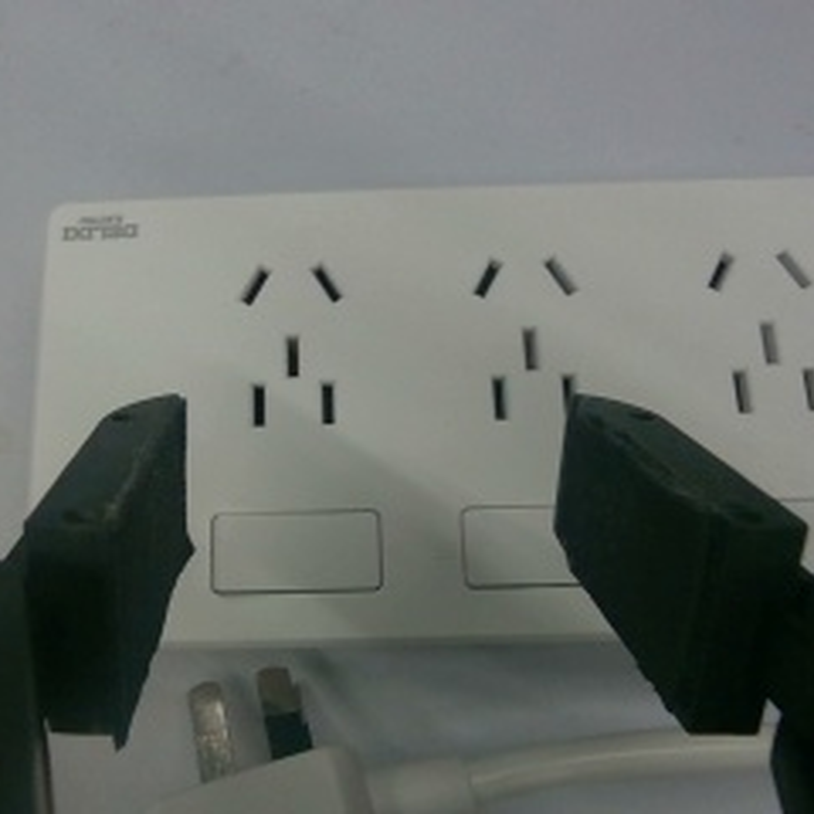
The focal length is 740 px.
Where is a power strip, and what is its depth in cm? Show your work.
Position in the image: (374, 330)
Opposite edges: (524, 187), (538, 634)
Size in pixels = √((538 − 524)² + (634 − 187)²) = 447 px
Real size ≈ 8.4 cm
Depth = focal length × real size ÷ size in pixels = 740 × 8.4 ÷ 447 = 13.9 cm
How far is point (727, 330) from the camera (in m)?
0.135
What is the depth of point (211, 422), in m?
0.136
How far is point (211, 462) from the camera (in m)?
0.134
